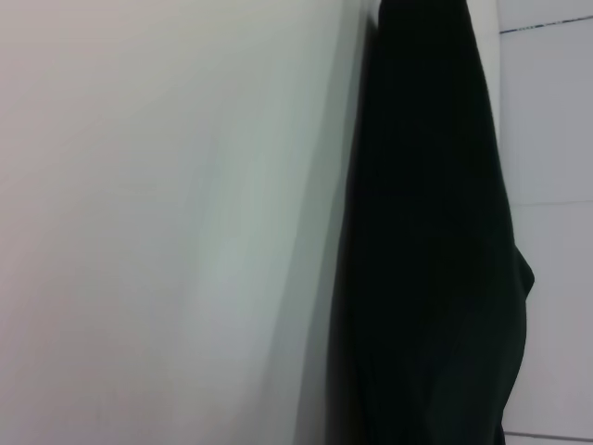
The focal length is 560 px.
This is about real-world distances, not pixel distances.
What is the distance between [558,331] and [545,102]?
16.82 inches

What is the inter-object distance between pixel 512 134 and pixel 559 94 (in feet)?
0.36

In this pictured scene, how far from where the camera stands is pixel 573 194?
0.94 meters

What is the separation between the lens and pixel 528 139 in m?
1.01

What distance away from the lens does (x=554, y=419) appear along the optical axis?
80.2 centimetres

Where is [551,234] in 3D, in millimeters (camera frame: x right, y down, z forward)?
(424, 13, 923)

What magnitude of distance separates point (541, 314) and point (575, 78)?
0.45 m

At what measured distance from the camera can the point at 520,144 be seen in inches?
40.12

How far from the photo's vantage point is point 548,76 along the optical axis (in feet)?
3.46

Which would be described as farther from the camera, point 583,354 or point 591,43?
point 591,43

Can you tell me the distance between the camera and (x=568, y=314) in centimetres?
85.6

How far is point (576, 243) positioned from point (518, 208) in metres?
0.11

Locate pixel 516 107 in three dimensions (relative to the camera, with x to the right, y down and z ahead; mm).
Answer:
(419, -221, 1054)

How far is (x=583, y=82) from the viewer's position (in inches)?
40.09

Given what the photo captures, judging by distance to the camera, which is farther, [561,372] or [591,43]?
[591,43]

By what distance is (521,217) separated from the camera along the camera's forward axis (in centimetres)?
95.8
